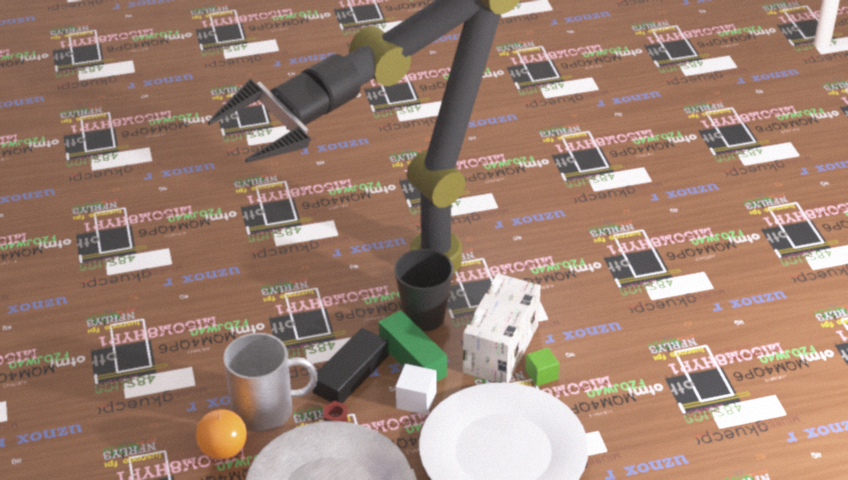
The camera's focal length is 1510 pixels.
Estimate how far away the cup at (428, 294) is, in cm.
214.4
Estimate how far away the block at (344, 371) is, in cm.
218.3
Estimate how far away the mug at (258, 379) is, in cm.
201.3
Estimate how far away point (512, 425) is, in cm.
201.9
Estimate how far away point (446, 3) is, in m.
1.999
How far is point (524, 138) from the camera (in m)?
2.487
